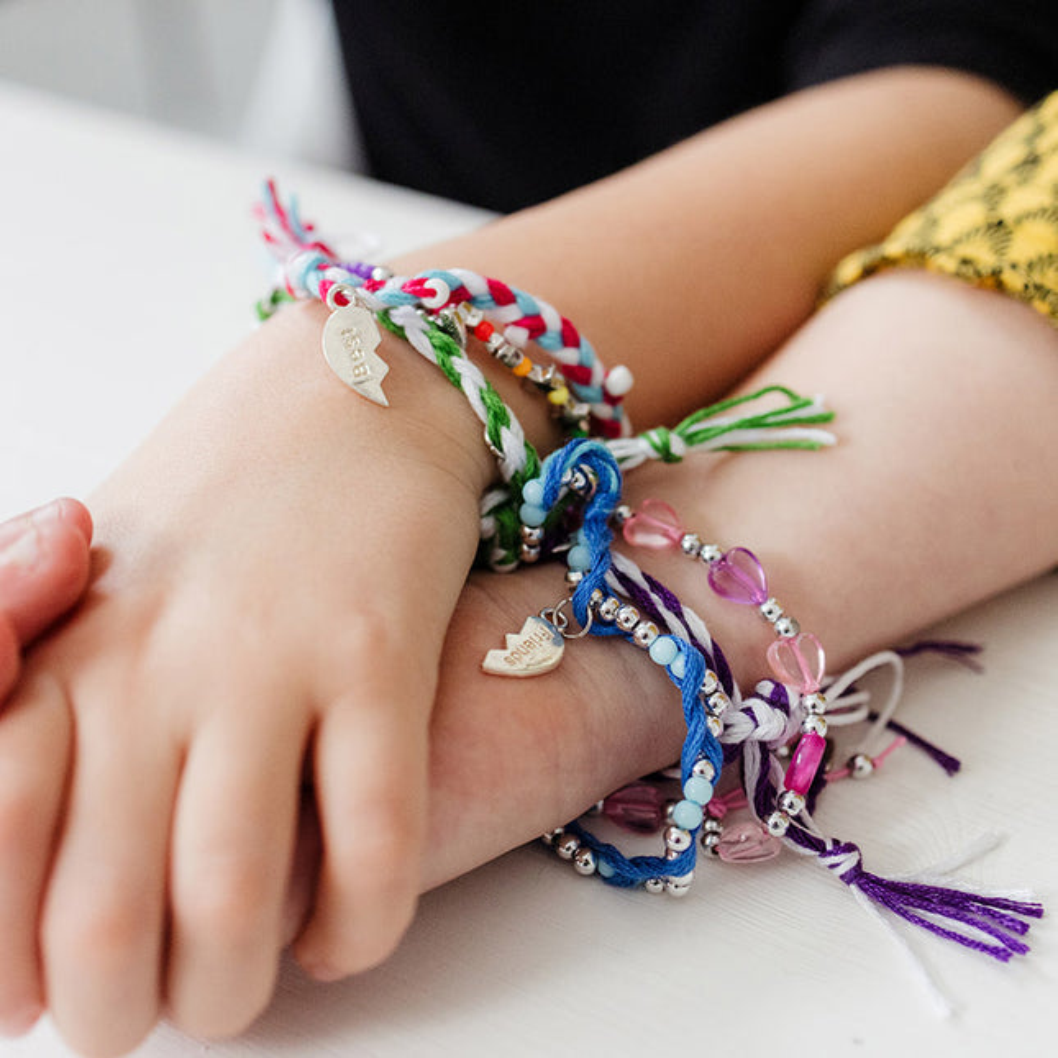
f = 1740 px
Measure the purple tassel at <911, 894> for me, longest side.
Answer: I'd guess 2.1 in.
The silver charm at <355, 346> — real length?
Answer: close to 0.9 in
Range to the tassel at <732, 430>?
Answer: Maybe 13.6 in.
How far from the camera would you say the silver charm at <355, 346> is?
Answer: 12.2 in.
